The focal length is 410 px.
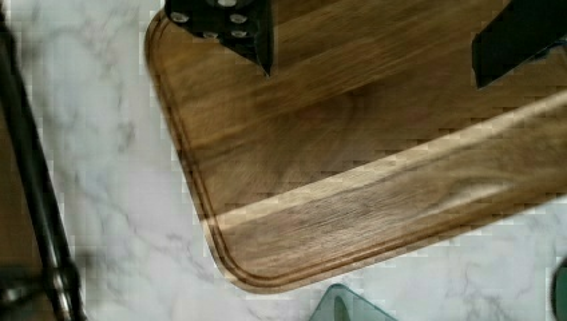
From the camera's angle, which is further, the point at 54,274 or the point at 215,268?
the point at 215,268

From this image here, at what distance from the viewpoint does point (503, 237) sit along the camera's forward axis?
0.398 m

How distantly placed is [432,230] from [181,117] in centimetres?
26.8

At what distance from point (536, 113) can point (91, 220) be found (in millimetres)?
450

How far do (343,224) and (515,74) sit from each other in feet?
0.717

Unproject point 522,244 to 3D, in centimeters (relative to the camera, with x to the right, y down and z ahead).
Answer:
(22.3, 8.4, 39.7)

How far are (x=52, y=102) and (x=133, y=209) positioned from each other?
14.2cm

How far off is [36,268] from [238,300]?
0.190m

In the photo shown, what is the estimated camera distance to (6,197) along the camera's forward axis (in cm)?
38.2

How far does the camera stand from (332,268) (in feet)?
1.286

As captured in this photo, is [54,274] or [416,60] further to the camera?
[416,60]

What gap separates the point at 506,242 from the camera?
0.398 meters

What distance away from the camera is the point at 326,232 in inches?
15.49

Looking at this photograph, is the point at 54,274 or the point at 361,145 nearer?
the point at 54,274

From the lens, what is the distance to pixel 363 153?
39.8cm

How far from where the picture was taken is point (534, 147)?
0.392 m

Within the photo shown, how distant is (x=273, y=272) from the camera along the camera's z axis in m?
0.392

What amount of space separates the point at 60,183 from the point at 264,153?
214mm

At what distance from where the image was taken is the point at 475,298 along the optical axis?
0.397 metres

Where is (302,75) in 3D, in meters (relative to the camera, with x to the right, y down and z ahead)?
(0.013, -0.080, 0.408)

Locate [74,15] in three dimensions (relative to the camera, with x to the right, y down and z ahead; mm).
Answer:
(-226, -148, 435)
